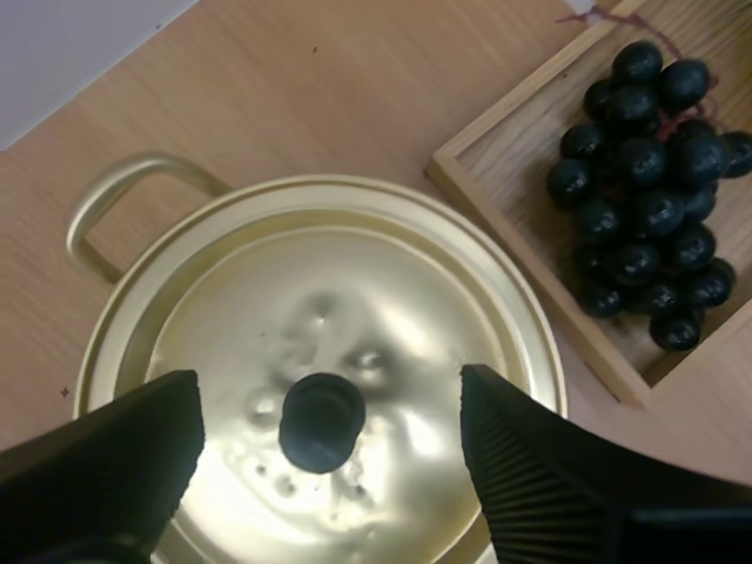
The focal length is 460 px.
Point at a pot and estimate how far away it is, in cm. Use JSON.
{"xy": [435, 317], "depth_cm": 16.7}
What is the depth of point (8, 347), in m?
0.227
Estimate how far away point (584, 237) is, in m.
0.197
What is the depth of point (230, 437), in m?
0.160
